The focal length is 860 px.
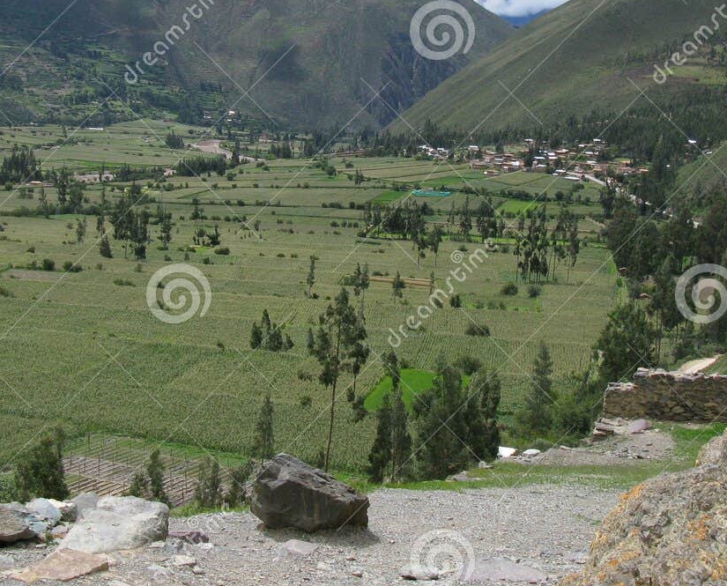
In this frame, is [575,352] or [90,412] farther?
[575,352]

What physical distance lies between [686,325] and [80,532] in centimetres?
5845

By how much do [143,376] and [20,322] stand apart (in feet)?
66.3

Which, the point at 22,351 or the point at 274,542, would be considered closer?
the point at 274,542

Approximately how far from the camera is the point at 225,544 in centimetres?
1640

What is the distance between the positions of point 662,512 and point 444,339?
6110 centimetres

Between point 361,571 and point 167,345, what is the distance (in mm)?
57401

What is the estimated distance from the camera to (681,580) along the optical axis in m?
9.40

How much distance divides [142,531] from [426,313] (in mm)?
56392

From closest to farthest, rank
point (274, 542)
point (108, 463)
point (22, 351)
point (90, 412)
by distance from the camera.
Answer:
point (274, 542)
point (108, 463)
point (90, 412)
point (22, 351)

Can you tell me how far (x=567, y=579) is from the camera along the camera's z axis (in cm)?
1135

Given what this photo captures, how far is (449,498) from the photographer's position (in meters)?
22.7

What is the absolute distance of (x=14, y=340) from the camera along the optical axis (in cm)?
6988

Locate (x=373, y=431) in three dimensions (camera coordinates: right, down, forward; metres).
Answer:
(0.46, 7.65, 50.06)

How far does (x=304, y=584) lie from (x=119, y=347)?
58.5 m

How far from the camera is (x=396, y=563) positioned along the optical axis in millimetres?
15805

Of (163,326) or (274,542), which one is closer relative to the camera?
(274,542)

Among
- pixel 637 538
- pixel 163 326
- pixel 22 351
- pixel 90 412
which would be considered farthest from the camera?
pixel 163 326

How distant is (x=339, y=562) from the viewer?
52.2ft

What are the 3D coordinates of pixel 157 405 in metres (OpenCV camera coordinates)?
(-13.20, 7.10, 55.65)

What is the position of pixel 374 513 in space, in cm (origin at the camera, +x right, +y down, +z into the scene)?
(22, 492, 2041)

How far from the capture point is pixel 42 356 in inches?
2594

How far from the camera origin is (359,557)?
16.3 m
